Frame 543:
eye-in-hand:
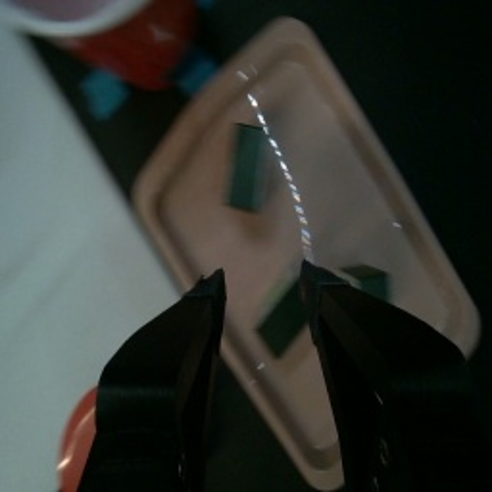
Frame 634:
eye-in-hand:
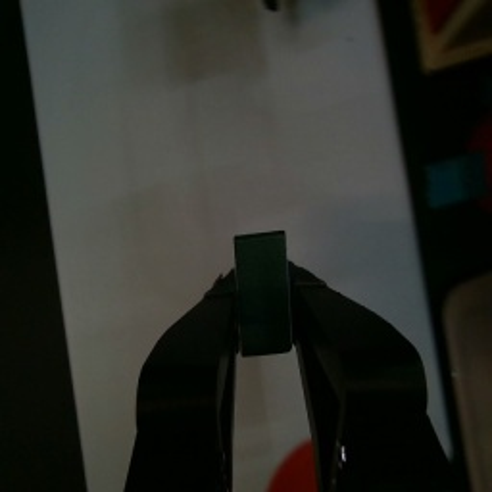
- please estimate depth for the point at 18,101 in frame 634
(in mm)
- roughly 239 millimetres
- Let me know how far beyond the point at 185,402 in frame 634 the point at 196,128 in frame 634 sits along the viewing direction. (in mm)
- roughly 155 millimetres
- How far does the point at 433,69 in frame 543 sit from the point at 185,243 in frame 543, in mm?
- roughly 196 millimetres
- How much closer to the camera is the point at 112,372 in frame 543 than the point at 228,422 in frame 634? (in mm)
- 31 millimetres
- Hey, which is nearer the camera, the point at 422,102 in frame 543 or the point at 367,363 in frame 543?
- the point at 367,363 in frame 543
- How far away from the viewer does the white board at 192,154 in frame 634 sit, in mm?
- roughly 225 millimetres
